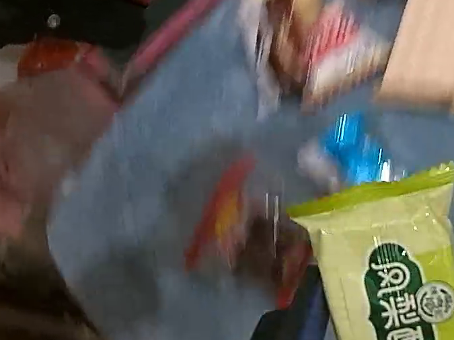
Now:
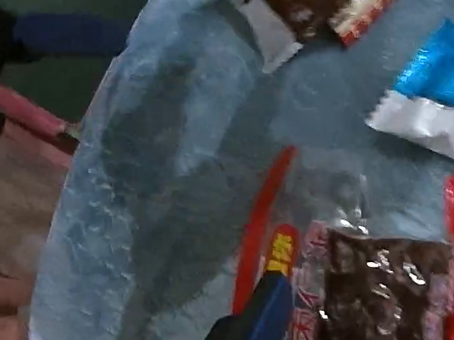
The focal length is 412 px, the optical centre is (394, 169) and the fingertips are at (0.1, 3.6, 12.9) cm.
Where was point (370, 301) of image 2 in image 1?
[264, 242]
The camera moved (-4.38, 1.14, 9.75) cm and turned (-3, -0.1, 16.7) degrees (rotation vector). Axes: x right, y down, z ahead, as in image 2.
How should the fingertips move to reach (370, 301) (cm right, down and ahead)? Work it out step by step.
Same point in image 1: (264, 242)
Lens distortion: too large to triangulate
Depth by eye ≈ 10.3 cm
Right of the camera = (x - centre x) · depth / focal length = (370 - 394) · 10.3 / 412 = -0.6 cm
Down from the camera = (y - centre y) · depth / focal length = (301 - 169) · 10.3 / 412 = 3.3 cm
From the fingertips = (right, down, depth) - fingertips = (-0.6, 3.3, 10.3) - (0.1, 3.6, 12.9) = (-0.7, -0.3, -2.6) cm
Between the fingers? yes
